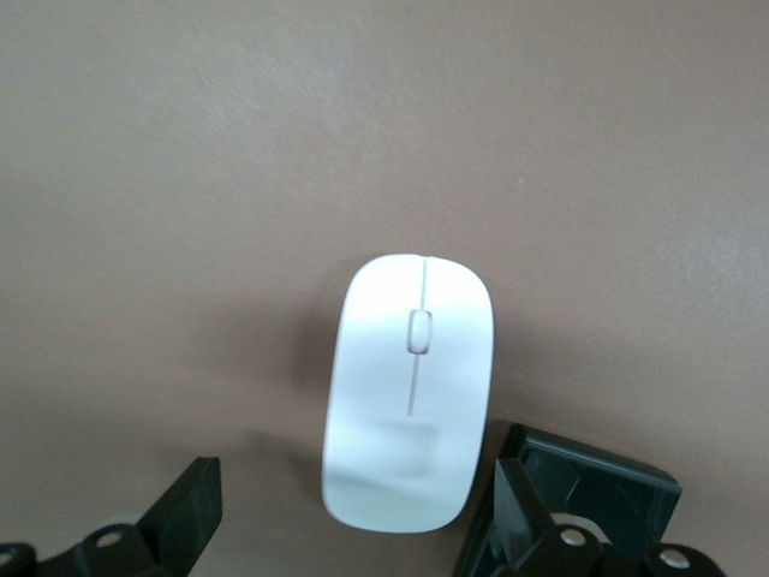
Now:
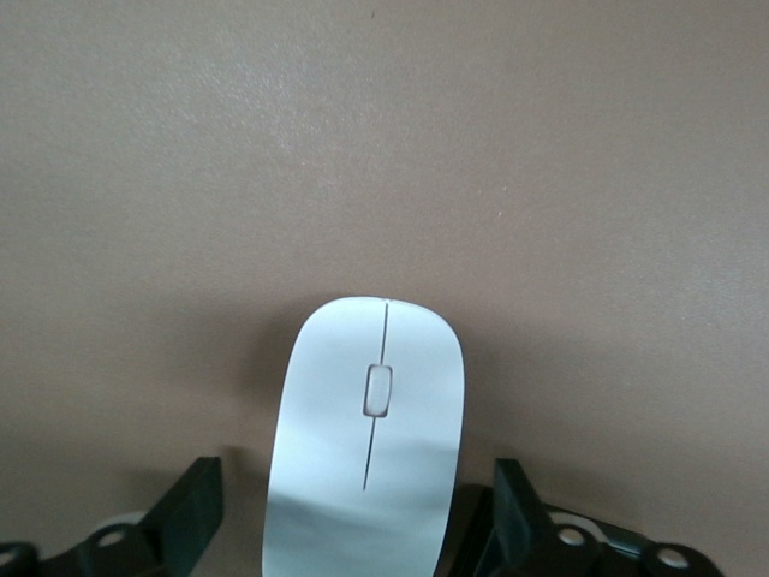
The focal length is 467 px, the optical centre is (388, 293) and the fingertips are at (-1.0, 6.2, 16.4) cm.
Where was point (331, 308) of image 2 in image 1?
[377, 263]
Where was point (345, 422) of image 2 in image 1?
[392, 361]
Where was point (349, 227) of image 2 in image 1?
[390, 196]
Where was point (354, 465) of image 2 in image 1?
[399, 397]
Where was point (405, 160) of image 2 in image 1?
[437, 136]
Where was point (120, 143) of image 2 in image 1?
[196, 129]
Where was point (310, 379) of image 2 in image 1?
[361, 325]
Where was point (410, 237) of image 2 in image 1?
[443, 203]
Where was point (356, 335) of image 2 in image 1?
[399, 285]
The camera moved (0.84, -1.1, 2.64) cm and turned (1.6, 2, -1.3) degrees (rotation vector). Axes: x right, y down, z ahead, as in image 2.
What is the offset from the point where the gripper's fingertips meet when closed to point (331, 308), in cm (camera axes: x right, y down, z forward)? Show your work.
In image 1: (377, 263)
Lens distortion: small
Corrected for the turn = (377, 263) rotated by (-1.6, -2, 1.3) degrees = (361, 276)
Shift in y = 276 - 308 = -32 px
Pixels from centre = 276 - 293 = -17 px
Depth = (focal length × move down - pixels from centre × move ahead) / shift = (467 × (-1.1) - (-17) × 2.64) / (-32) = (-513.7 - (-44.88)) / (-32) = -468.82 / (-32) = 14.7 cm
Right of the camera = (x - centre x) × depth / focal length = (331 - 388) × 14.7 / 467 = -1.8 cm
Down from the camera = (y - centre y) × depth / focal length = (308 - 293) × 14.7 / 467 = 0.5 cm
Offset = (right, down, depth) - fingertips = (-1.8, 0.5, 14.7) - (-1.0, 6.2, 16.4) = (-0.8, -5.7, -1.7) cm
Between the fingers? no
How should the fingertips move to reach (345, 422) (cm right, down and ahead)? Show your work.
In image 1: (392, 361)
Lens distortion: small
Corrected for the turn = (392, 361) rotated by (-1.6, -2, 1.3) degrees = (374, 374)
Shift in y = 374 - 422 = -48 px
Pixels from centre = 374 - 293 = 81 px
Depth = (focal length × move down - pixels from centre × move ahead) / shift = (467 × (-1.1) - 81 × 2.64) / (-48) = (-513.7 - 213.84) / (-48) = -727.54 / (-48) = 15.2 cm
Right of the camera = (x - centre x) × depth / focal length = (345 - 388) × 15.2 / 467 = -1.4 cm
Down from the camera = (y - centre y) × depth / focal length = (422 - 293) × 15.2 / 467 = 4.2 cm
Offset = (right, down, depth) - fingertips = (-1.4, 4.2, 15.2) - (-1.0, 6.2, 16.4) = (-0.4, -2.0, -1.2) cm
Between the fingers? no
